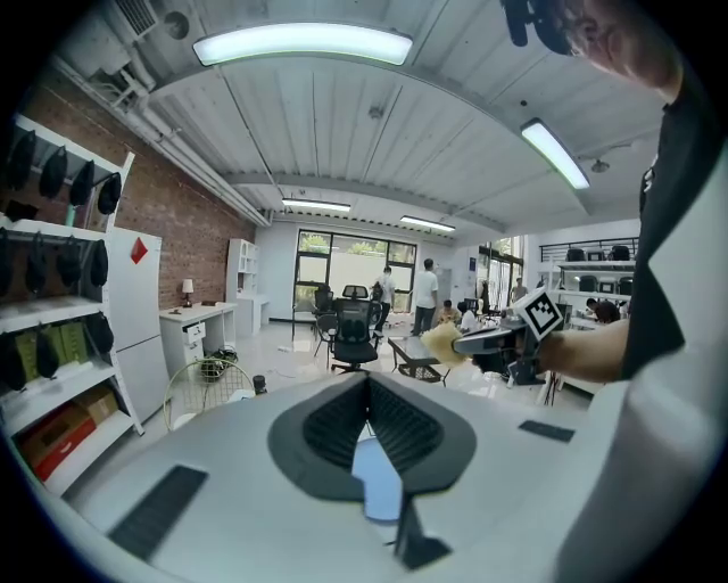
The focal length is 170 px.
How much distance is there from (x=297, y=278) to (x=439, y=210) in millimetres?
3894

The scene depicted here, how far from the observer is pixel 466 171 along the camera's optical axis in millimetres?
1898

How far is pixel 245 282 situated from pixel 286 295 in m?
1.09

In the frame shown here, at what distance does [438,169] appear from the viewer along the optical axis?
2.00 meters

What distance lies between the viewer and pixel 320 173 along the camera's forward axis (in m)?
2.38

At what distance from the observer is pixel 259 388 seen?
0.40 m

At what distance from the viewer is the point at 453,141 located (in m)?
1.44

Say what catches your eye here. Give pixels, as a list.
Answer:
- plate [382,479]

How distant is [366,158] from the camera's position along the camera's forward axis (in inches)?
78.29

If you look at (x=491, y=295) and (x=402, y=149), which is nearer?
(x=402, y=149)

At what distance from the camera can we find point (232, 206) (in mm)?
2639

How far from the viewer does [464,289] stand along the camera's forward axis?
5161mm

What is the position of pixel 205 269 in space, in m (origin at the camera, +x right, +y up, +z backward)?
(-2.651, 0.348, -2.230)

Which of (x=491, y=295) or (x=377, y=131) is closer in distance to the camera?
(x=377, y=131)

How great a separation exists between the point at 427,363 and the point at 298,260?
424.3cm

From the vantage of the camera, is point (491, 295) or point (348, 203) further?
point (491, 295)

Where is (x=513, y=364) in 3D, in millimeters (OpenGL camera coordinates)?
(260, -131, -230)

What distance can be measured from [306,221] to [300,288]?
183.0 centimetres
